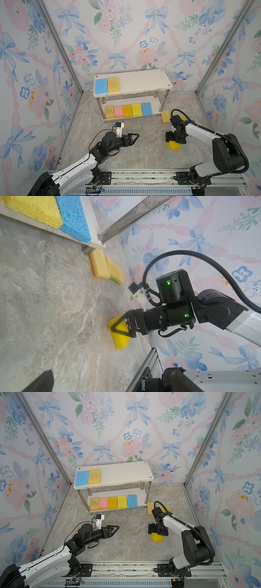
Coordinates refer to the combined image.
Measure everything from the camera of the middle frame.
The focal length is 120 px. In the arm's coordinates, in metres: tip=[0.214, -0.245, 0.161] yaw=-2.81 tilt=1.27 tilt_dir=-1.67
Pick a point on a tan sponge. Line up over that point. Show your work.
Tan sponge: pixel (99, 266)
Where the gripper would land: (19, 385)
Gap right in the image ≈ 0.111 m
Gap up in the image ≈ 0.314 m
Image right, in the arm's axes = (cos(yaw), sin(yaw)) = (cos(-2.81), sin(-2.81)) = (-0.946, -0.326)
Image up, in the arm's axes = (-sin(yaw), cos(yaw)) = (0.326, -0.946)
Move = gap right × image right + gap up × image up = 0.111 × (-0.946, -0.326) + 0.314 × (0.326, -0.946) = (-0.003, -0.333) m
New position = tip + move = (0.214, -0.245) + (-0.003, -0.333) = (0.211, -0.578) m
Distance to move = √((-0.003)² + (-0.333)²) = 0.333 m
Lined up to begin with (within 0.02 m)? 0.333 ≥ 0.02, so no
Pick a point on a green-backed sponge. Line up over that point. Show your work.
Green-backed sponge: pixel (115, 269)
Where the gripper would land: (19, 385)
Gap right in the image ≈ 0.201 m
Gap up in the image ≈ 0.381 m
Image right, in the arm's axes = (cos(yaw), sin(yaw)) = (cos(-2.81), sin(-2.81)) = (-0.946, -0.326)
Image up, in the arm's axes = (-sin(yaw), cos(yaw)) = (0.326, -0.946)
Move = gap right × image right + gap up × image up = 0.201 × (-0.946, -0.326) + 0.381 × (0.326, -0.946) = (-0.066, -0.426) m
New position = tip + move = (0.214, -0.245) + (-0.066, -0.426) = (0.148, -0.671) m
Distance to move = √((-0.066)² + (-0.426)²) = 0.431 m
Lined up to begin with (within 0.02 m)? 0.431 ≥ 0.02, so no
